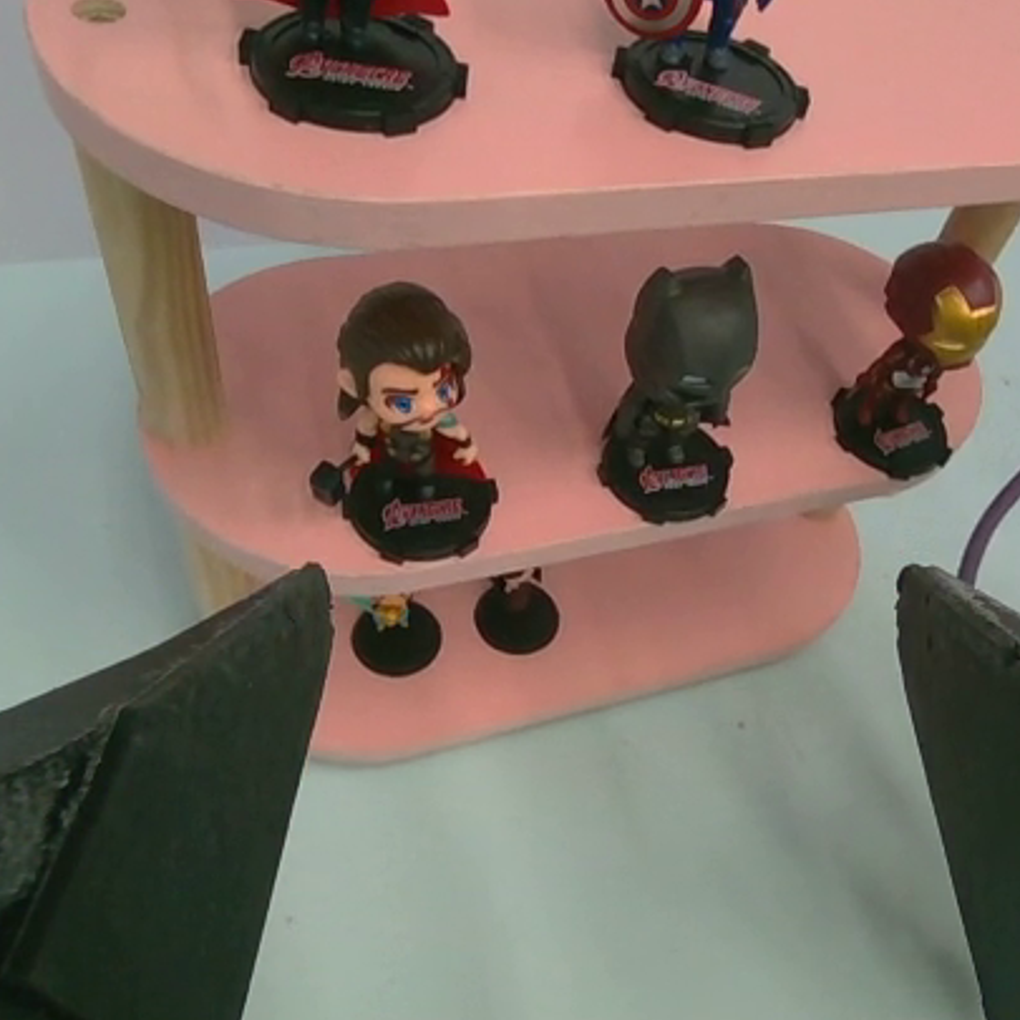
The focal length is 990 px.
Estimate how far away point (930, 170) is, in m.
0.293
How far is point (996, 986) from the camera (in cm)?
11.1
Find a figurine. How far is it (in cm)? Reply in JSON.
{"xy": [945, 298], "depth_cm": 38.6}
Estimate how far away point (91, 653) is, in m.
0.518
